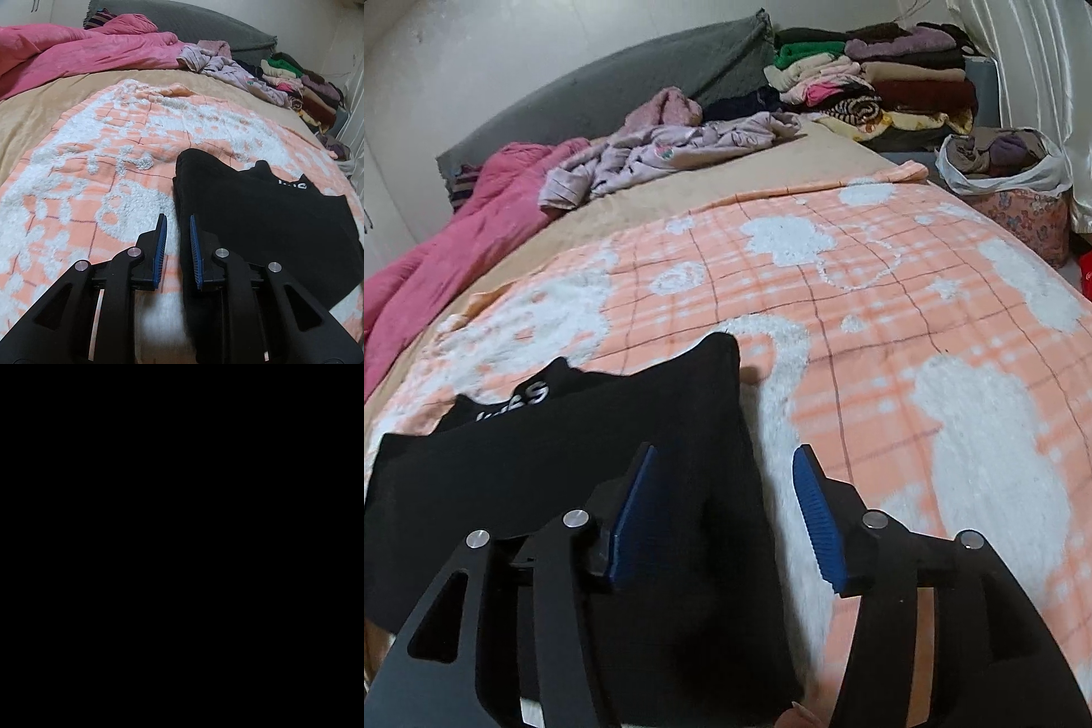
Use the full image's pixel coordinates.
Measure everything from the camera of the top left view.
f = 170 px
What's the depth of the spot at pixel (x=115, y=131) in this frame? That's 25.4 centimetres.
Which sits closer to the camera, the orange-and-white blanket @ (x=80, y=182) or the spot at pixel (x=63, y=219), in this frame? Closer: the spot at pixel (x=63, y=219)
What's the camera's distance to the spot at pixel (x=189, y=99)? Somewhere near 42.0 centimetres.
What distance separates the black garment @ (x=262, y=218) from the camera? The black garment @ (x=262, y=218) sits about 18.0 centimetres away.
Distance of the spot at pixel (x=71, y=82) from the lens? About 38.4 centimetres.
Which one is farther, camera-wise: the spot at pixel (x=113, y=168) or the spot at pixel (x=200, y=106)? Farther: the spot at pixel (x=200, y=106)
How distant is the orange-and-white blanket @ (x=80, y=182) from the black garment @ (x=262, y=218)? 20.8 centimetres or so.
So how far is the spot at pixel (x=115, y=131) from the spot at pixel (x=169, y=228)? Just about 17.8 centimetres.
